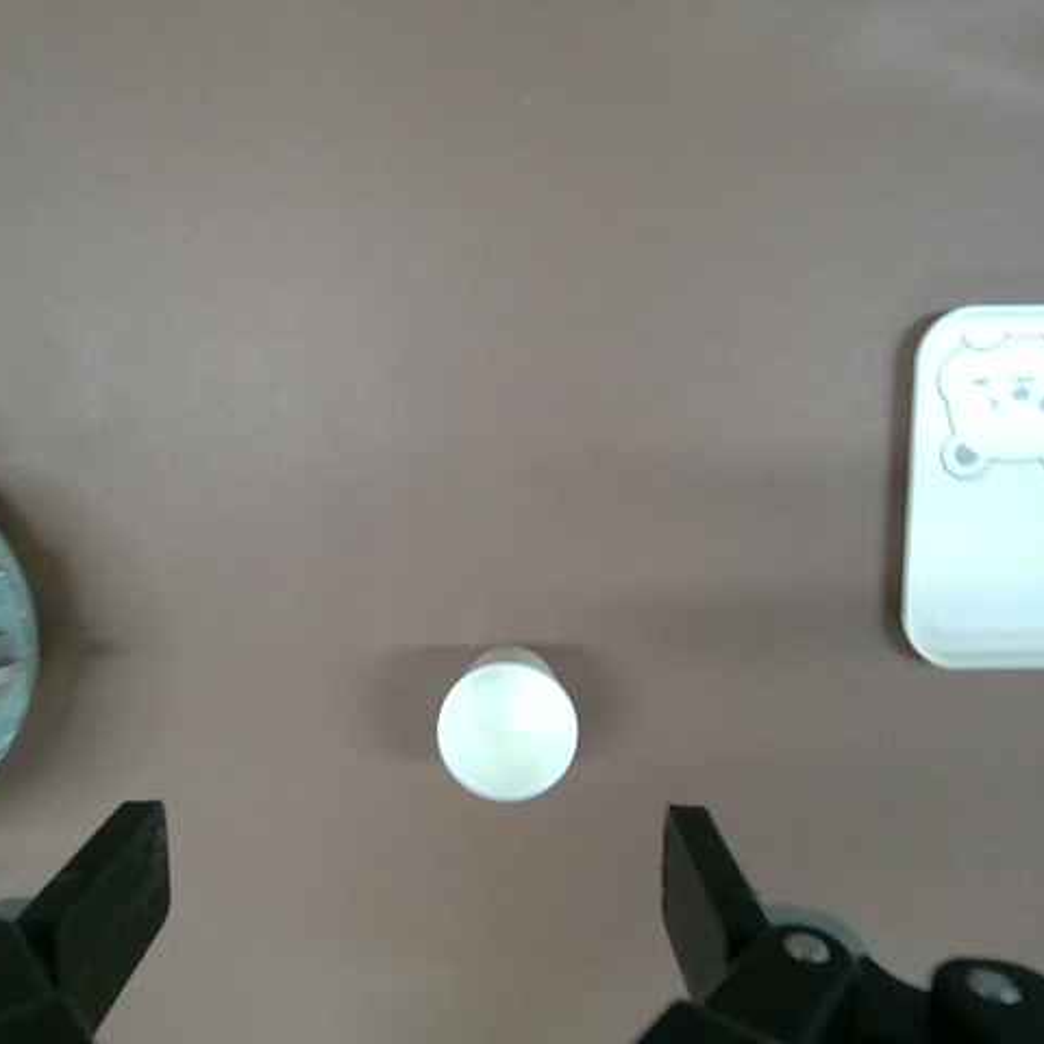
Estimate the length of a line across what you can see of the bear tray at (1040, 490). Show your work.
Real span ≈ 22.5 cm
Opposite edges: (1028, 305), (1028, 668)
Span in the image = 668 − 305 = 363 px
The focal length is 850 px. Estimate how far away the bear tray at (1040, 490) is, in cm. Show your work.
Depth = focal length × real span ÷ span in the image = 850 × 22.5 ÷ 363 = 52.7 cm
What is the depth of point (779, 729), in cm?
54.4
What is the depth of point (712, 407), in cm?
52.2
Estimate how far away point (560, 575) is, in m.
0.537
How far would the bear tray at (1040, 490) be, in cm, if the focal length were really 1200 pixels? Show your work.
Depth = focal length × real span ÷ span in the image = 1200 × 22.5 ÷ 363 = 74.4 cm
